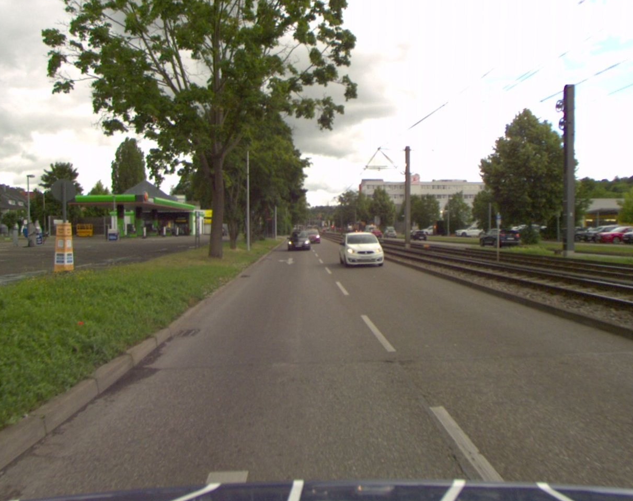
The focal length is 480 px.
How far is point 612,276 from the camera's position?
53.5ft

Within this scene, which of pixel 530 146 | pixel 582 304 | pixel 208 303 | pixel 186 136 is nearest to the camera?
pixel 582 304

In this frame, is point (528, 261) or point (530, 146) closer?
point (528, 261)

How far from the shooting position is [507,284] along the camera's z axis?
12.9 meters

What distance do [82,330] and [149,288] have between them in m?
4.46

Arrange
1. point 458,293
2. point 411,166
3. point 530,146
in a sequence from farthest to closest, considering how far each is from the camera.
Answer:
point 530,146 > point 411,166 > point 458,293

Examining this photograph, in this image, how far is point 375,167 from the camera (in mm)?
33839

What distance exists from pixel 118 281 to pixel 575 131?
19.5 m

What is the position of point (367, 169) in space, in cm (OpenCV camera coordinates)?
(366, -596, 3520)

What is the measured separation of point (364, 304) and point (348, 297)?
1247 mm

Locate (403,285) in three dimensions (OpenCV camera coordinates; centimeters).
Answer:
(262, 105, 1472)

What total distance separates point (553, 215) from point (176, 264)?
116 feet

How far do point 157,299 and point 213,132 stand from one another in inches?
471

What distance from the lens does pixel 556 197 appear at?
4036 cm

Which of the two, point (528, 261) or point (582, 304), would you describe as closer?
point (582, 304)

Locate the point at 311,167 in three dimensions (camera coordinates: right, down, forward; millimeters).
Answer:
(-483, -6481, 37029)

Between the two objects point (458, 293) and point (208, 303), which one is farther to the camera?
point (458, 293)

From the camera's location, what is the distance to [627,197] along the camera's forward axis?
58599mm

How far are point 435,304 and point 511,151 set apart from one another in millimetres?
34853

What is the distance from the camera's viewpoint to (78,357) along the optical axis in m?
5.37

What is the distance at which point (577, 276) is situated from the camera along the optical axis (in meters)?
15.7

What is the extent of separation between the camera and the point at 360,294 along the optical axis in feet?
42.6

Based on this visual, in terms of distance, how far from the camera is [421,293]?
12.7 meters
